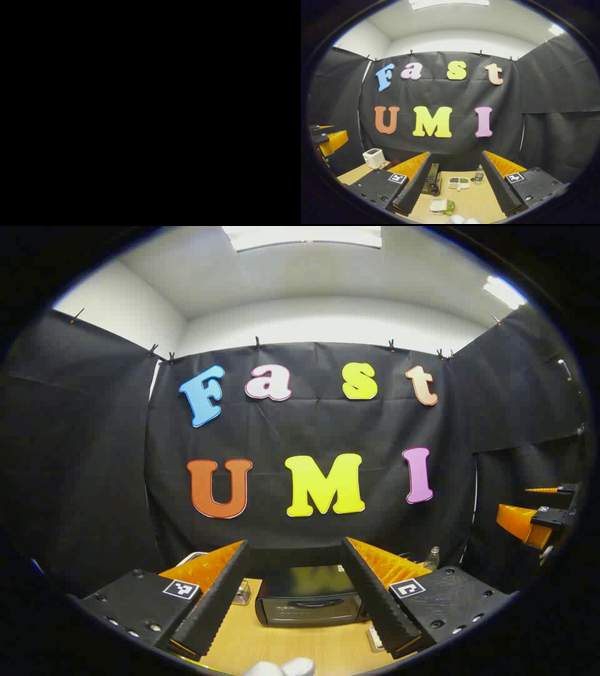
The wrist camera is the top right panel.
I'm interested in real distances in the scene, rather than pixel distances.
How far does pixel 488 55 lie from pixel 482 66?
25.2cm

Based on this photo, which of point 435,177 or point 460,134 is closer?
point 435,177

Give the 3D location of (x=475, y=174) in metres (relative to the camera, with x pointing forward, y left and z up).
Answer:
(0.700, -0.210, -0.637)

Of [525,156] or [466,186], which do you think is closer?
[466,186]

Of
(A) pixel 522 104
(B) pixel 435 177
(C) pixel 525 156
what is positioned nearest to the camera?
(B) pixel 435 177

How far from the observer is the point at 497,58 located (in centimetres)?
92.8

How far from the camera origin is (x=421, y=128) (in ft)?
2.786

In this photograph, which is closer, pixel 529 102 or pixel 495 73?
pixel 529 102

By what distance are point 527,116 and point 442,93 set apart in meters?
0.866

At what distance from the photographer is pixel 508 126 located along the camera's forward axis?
832 mm

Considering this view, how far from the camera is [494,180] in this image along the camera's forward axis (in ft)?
0.234

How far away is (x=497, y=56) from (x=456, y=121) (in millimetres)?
1004

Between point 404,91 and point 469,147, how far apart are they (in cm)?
84.7

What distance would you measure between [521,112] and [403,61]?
1.414 m

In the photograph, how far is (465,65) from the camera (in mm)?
911

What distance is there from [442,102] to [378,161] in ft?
2.928

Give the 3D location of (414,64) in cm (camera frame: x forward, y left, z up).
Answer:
(89.3, 38.2, 57.3)

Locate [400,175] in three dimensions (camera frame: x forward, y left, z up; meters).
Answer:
(0.066, 0.048, -0.067)

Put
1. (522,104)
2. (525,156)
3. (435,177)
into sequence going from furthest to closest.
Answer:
(522,104) > (525,156) > (435,177)

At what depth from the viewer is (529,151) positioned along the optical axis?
0.640m

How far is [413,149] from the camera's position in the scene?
32.19 inches

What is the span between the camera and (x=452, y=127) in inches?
33.41

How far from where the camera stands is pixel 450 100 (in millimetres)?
881
